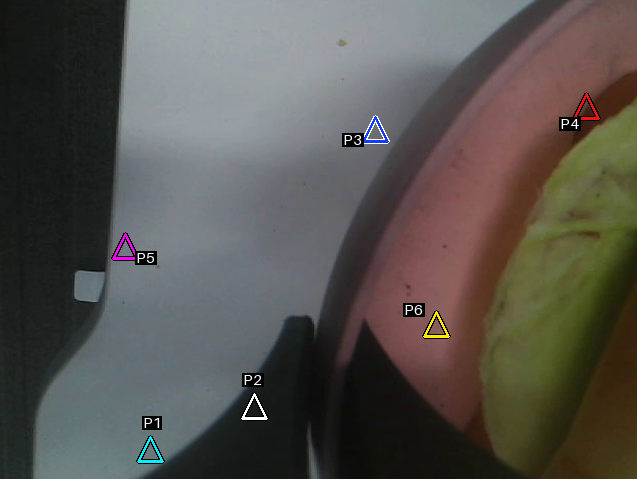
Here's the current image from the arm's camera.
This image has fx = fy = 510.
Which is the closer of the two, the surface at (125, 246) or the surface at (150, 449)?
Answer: the surface at (125, 246)
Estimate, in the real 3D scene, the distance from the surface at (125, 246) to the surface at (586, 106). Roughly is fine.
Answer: ~180mm
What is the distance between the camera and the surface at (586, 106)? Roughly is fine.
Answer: ~120mm
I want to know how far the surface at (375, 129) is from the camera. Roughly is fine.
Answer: ~244mm
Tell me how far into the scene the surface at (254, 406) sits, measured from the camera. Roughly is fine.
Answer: ~80mm
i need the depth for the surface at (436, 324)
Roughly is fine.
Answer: ~129mm
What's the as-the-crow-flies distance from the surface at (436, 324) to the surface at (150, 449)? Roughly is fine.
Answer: ~188mm
